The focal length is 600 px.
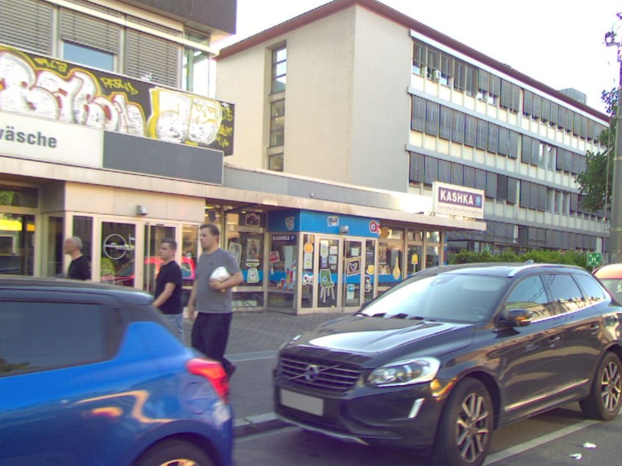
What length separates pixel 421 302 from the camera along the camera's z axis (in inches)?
273

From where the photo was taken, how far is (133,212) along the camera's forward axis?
502 inches

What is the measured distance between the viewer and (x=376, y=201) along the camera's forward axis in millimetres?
20178

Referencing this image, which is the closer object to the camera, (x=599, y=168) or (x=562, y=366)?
(x=562, y=366)

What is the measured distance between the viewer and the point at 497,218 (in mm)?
42985

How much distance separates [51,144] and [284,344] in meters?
8.39

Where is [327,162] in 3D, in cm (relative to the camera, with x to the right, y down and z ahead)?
(94, -376, 3423)

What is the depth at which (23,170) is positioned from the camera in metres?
11.1

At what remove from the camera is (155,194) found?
13132 mm

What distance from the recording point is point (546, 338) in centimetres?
543

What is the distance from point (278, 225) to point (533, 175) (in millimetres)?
34958

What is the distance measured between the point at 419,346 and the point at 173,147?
10086 mm

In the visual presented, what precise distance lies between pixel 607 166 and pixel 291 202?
18469 millimetres

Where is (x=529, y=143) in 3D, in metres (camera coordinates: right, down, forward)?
(16.52, -6.47, 46.36)

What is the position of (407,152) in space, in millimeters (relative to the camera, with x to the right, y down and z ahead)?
(5728, -4605, 36194)

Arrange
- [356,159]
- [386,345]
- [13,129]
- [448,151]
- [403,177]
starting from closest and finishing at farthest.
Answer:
1. [386,345]
2. [13,129]
3. [356,159]
4. [403,177]
5. [448,151]

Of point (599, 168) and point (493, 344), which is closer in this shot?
point (493, 344)

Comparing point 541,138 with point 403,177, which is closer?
point 403,177

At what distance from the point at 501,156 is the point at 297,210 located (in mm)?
31472

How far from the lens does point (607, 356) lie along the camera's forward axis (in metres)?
6.37

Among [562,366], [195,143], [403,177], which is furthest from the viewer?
[403,177]

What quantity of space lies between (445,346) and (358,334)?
2.22 ft

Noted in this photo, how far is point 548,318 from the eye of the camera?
5602mm
